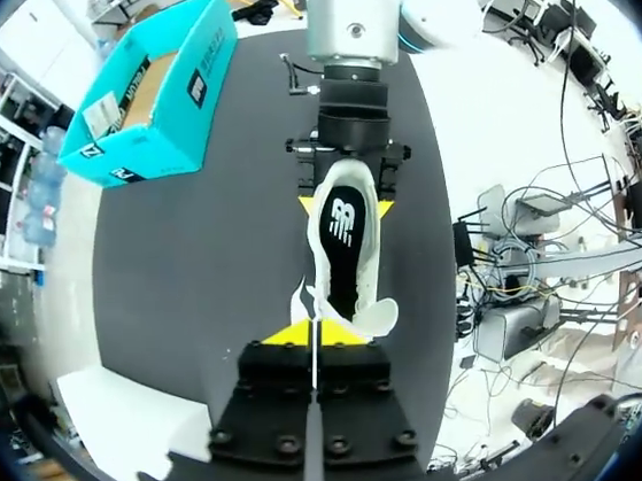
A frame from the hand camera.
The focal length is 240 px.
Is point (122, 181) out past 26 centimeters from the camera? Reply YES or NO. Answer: YES
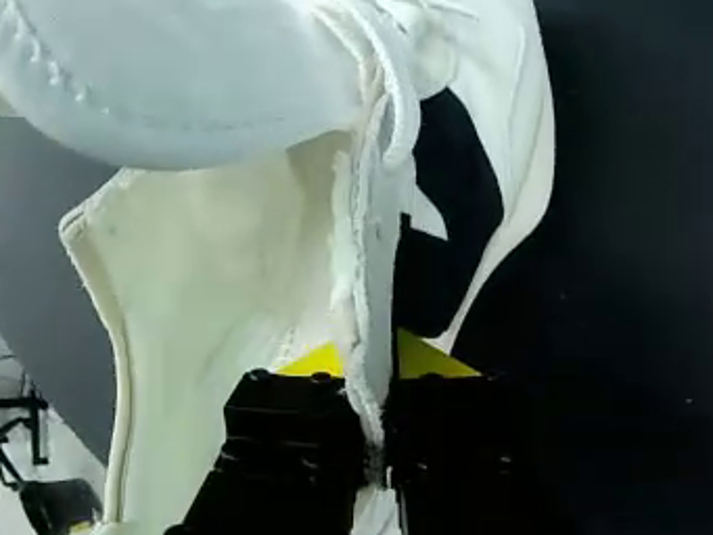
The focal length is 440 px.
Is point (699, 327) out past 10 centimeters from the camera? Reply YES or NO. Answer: YES
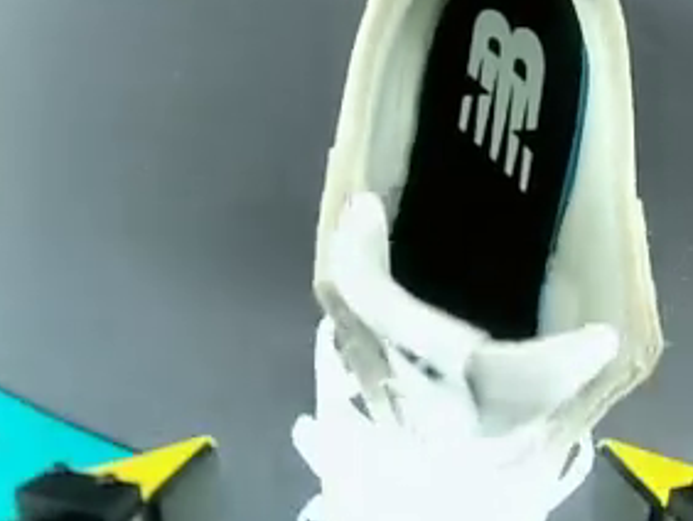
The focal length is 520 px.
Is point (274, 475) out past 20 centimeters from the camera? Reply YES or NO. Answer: YES
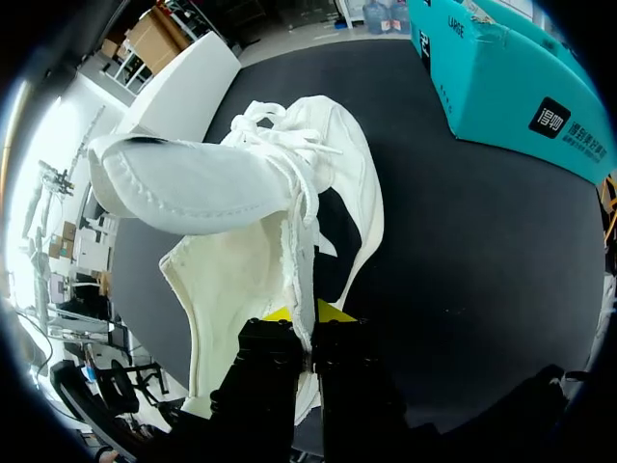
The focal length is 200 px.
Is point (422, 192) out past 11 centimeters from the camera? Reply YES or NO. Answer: YES
